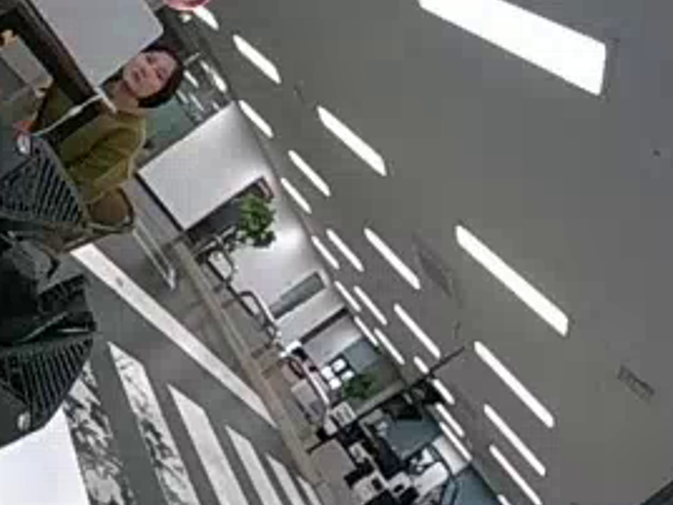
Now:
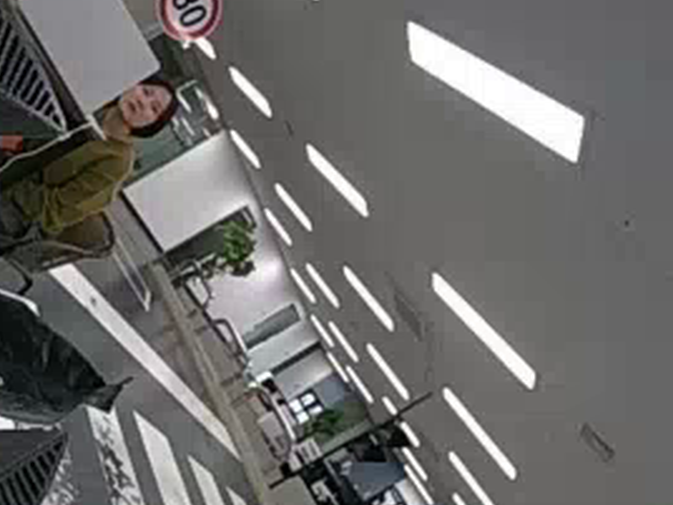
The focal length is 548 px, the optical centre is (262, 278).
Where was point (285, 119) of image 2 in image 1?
[294, 84]
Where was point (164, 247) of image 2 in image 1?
[184, 225]
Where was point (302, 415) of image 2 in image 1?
[334, 381]
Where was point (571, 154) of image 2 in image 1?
[593, 86]
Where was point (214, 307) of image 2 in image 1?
[238, 280]
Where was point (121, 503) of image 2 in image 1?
[165, 473]
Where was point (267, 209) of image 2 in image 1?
[283, 178]
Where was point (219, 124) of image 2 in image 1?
[228, 96]
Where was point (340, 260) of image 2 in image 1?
[361, 222]
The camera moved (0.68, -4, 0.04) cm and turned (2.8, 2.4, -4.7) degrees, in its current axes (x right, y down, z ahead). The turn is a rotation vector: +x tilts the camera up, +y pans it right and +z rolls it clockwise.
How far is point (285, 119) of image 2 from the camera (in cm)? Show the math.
Match in image 1: (294, 84)
Lens distortion: small
With the camera's turn undone = (294, 84) rotated by (-2.8, -2.4, 4.7) degrees = (285, 116)
Parallax in y = 116 - 119 = -3 px, too small to triangulate
Depth ≈ 666.8 cm
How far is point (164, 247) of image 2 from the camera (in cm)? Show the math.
Match in image 1: (184, 225)
Lens distortion: small
With the camera's turn undone = (184, 225) rotated by (-2.8, -2.4, 4.7) degrees = (164, 244)
Parallax in y = 244 - 247 = -3 px, too small to triangulate
Depth ≈ 761.0 cm
